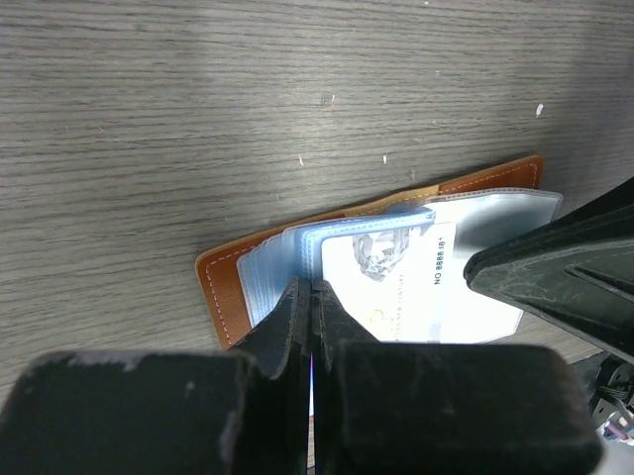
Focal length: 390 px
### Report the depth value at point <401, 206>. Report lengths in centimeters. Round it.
16cm

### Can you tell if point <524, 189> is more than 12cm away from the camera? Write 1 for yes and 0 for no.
1

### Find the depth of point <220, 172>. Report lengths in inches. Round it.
5in

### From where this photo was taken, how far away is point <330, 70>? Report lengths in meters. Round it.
0.13m

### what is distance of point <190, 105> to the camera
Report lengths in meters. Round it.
0.11m

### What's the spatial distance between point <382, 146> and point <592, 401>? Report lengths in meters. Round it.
0.35m

